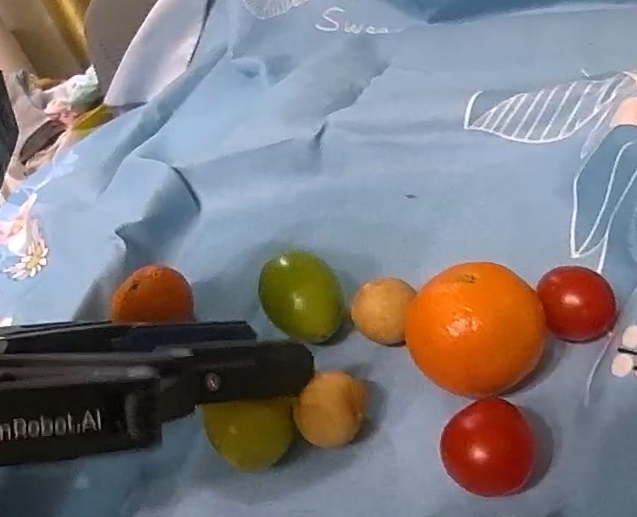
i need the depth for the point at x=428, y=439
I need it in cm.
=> Its depth is about 17 cm.
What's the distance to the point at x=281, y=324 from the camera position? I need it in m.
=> Maybe 0.22 m.
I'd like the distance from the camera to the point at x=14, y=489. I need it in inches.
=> 8 in, roughly.
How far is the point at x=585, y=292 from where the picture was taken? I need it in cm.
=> Looks like 17 cm.
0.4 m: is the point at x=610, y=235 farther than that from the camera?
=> no
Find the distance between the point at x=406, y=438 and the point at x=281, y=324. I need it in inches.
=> 3 in
